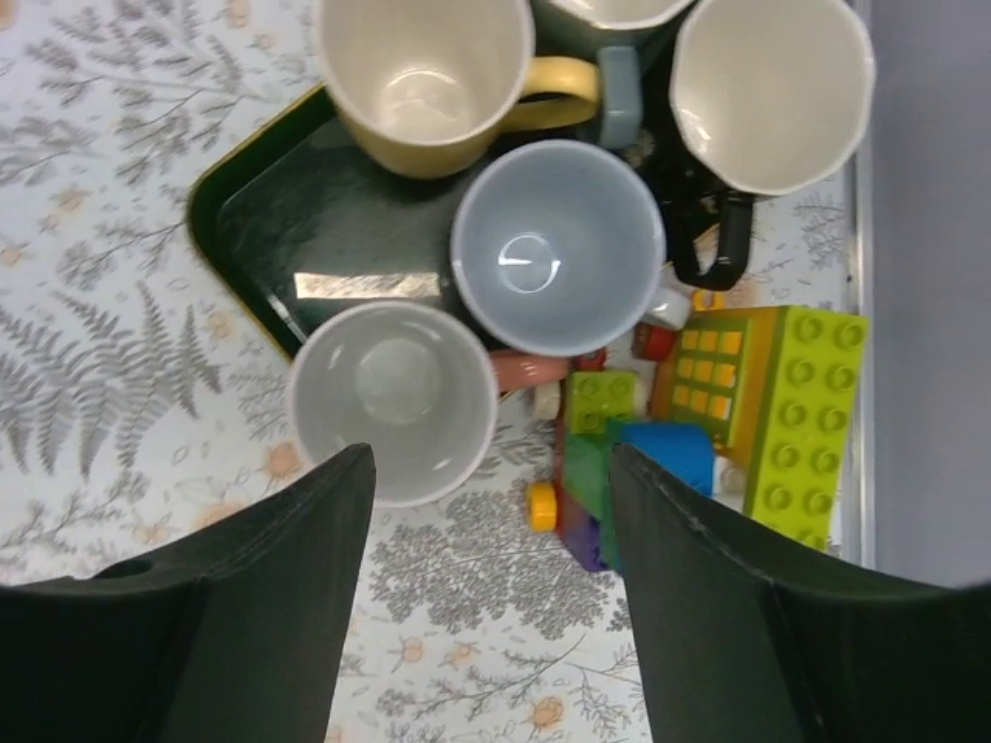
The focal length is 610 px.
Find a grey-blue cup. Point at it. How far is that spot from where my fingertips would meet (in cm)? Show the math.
Where the fingertips would meet: at (490, 456), depth ≈ 14.9 cm
Grey-blue cup: at (559, 246), depth ≈ 30.7 cm
Ahead = object depth - fingertip depth = 30.7 - 14.9 = 15.8 cm
Right of the fingertips ≈ 3.3 cm
Down from the fingertips ≈ -8.5 cm
Total distance = √(ahead² + right² + down²) = √(15.8² + 3.3² + (-8.5)²) = 18.2 cm
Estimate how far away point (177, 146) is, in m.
0.31
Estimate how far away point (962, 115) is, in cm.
33.3
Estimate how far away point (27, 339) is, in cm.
31.3
